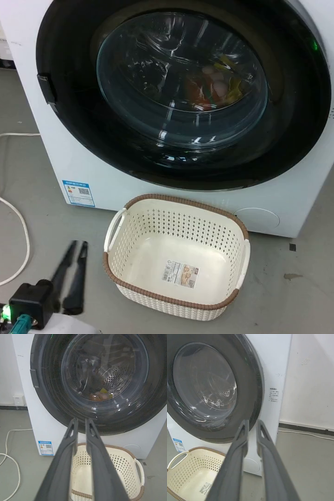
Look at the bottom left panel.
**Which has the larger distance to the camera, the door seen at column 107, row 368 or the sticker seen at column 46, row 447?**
sticker

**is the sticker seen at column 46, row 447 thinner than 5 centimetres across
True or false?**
false

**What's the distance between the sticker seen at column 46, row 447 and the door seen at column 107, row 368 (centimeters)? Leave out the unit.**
49.2

